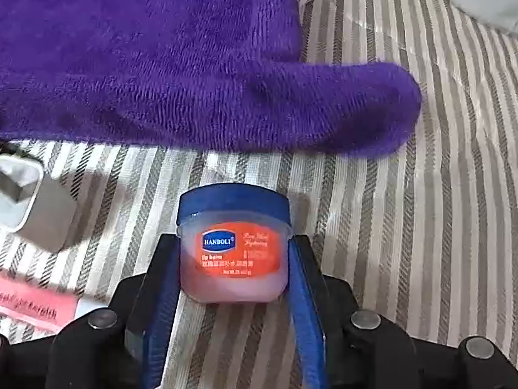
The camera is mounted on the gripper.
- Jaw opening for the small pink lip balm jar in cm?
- 3.2 centimeters.
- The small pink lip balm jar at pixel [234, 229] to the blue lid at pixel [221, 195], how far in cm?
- 1.1 centimeters.
